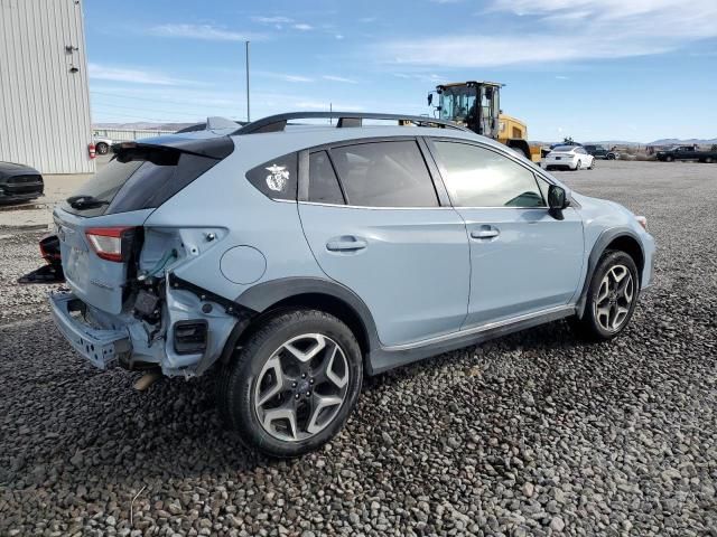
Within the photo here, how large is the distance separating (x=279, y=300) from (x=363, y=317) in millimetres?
520

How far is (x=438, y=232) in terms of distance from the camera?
3332 mm

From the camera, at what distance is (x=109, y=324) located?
9.79ft

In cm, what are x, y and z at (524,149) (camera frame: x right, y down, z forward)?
(707, -507, 2442)

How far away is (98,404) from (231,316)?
143 cm

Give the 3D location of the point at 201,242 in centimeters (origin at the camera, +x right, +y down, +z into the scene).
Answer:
(-72, -12, 263)

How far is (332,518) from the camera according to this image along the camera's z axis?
2.54 metres

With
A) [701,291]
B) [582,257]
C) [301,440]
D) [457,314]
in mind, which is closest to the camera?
[301,440]

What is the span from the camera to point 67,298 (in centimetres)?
334

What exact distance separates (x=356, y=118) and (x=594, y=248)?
207 cm

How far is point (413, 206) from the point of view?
3.34 meters

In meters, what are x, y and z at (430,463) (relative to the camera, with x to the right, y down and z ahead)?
(0.37, 1.00, 2.94)

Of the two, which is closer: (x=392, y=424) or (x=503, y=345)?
(x=392, y=424)

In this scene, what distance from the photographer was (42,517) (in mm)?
2518

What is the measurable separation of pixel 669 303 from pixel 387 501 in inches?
164

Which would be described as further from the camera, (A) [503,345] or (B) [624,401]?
(A) [503,345]

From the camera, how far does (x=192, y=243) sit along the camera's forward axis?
262 cm

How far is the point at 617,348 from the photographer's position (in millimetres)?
4469

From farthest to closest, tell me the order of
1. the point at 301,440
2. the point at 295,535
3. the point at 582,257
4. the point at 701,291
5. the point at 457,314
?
the point at 701,291 → the point at 582,257 → the point at 457,314 → the point at 301,440 → the point at 295,535

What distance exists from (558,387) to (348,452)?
1.57 metres

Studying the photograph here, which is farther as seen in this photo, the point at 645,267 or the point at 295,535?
the point at 645,267

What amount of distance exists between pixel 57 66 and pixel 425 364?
64.9 feet

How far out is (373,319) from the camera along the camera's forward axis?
3121 mm
